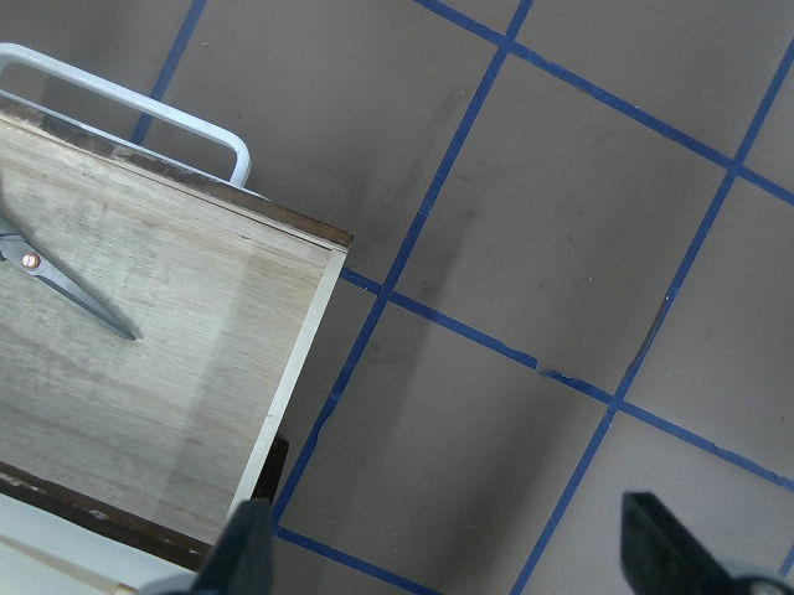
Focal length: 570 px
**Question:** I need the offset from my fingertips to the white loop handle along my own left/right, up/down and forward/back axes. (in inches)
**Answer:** 9.6 inches to the left / 7.3 inches up / 7.8 inches forward

